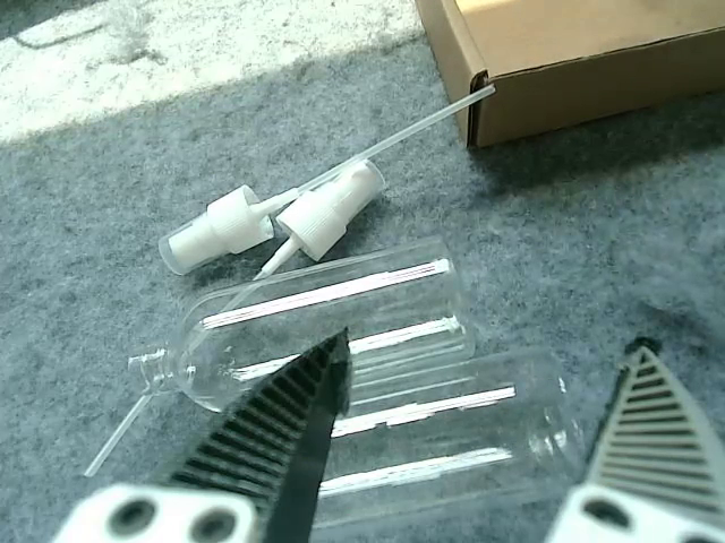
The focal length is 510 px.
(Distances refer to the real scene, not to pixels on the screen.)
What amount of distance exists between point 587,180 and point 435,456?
0.118 metres

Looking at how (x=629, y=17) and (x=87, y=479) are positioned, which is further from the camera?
(x=629, y=17)

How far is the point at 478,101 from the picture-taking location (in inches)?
7.17

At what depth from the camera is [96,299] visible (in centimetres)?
21.1

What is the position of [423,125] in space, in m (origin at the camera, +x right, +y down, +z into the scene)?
(0.022, -0.053, 0.185)

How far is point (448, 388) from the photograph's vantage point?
0.177 metres

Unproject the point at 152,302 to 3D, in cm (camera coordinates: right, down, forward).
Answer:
(-8.4, 1.3, 20.6)

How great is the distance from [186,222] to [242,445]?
0.146 m

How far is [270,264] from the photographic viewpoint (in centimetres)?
19.3

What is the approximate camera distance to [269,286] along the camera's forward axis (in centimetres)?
19.8

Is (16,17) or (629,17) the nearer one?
(629,17)

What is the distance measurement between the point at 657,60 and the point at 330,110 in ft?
0.419

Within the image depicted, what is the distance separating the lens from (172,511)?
0.239 ft

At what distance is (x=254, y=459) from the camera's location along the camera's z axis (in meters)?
0.090

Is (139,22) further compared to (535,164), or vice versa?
(139,22)

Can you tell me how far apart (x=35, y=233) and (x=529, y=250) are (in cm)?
21.1

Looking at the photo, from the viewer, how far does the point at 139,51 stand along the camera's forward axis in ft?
0.859

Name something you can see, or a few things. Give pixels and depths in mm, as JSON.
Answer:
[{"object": "plain box", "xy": [599, 96], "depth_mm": 191}]
